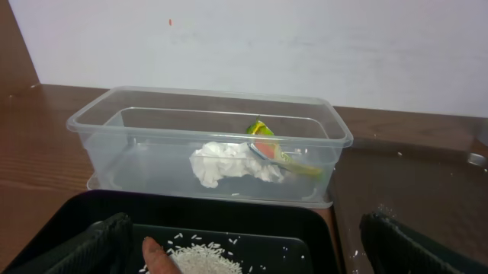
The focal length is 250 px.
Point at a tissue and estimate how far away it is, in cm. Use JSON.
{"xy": [223, 160], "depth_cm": 29.8}
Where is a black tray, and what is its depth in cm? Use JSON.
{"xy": [284, 234], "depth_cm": 28.0}
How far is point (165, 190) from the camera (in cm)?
32.7
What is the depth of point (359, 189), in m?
0.358
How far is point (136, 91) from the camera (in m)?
0.376
